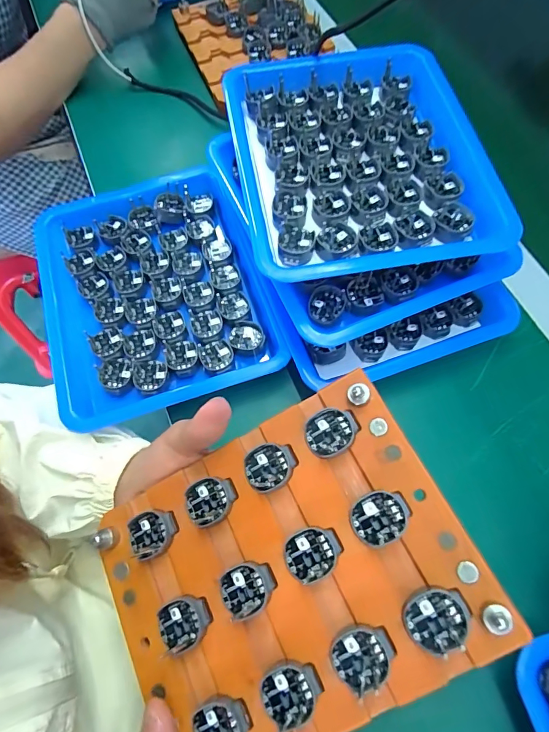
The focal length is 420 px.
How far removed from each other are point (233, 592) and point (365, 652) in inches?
2.84

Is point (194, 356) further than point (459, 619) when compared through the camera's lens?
Yes

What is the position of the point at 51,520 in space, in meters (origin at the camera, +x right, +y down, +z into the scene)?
(-0.155, 0.107, 0.289)

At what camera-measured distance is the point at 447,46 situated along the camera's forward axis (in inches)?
48.57

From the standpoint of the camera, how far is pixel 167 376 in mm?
318

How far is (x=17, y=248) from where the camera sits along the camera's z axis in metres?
0.679

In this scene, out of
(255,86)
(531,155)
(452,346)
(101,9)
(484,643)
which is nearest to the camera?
(484,643)

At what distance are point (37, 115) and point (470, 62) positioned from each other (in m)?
1.314

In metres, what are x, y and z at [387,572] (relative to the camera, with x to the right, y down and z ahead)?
(0.058, 0.105, 0.213)

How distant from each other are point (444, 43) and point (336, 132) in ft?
4.179

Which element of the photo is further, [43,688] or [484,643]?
[43,688]

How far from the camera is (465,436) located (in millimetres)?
304

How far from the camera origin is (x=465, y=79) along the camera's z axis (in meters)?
1.285

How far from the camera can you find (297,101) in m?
0.342

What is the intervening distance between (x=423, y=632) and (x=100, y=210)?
0.392 m

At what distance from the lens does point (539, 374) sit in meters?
0.319

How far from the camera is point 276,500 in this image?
236 millimetres

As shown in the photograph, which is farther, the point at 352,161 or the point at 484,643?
the point at 352,161

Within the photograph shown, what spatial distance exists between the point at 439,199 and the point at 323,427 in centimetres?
18.9

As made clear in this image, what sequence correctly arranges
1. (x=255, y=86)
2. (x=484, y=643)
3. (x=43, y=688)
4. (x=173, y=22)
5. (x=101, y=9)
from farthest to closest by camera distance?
1. (x=173, y=22)
2. (x=101, y=9)
3. (x=255, y=86)
4. (x=43, y=688)
5. (x=484, y=643)

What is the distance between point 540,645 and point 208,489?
203mm

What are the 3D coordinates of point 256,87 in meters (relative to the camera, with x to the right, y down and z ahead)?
(-0.014, -0.228, 0.341)

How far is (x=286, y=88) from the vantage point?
1.121 feet
